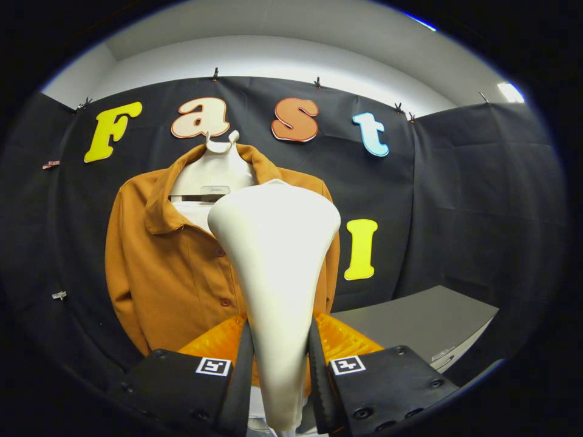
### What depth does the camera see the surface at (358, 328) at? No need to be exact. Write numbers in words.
Three hundred eighty-five millimetres

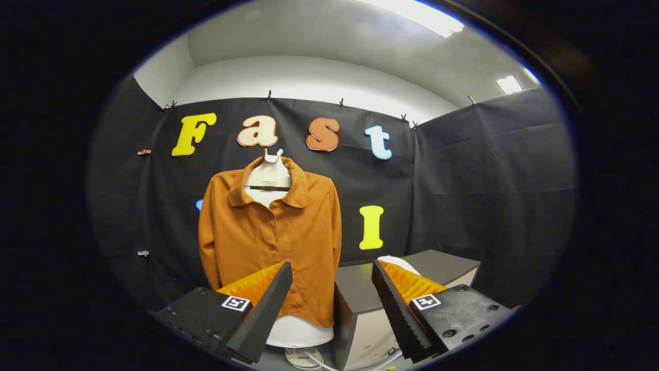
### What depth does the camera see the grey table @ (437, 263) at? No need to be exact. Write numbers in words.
Five hundred six millimetres

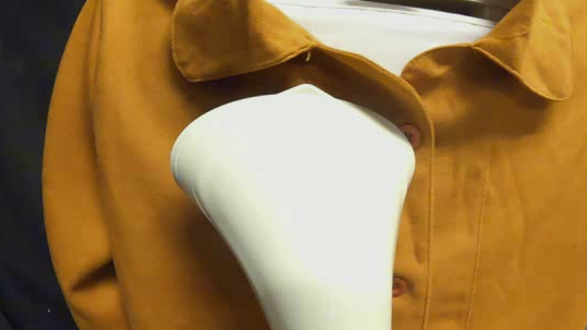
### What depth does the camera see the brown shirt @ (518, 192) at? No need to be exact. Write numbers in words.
One hundred seventy-four millimetres

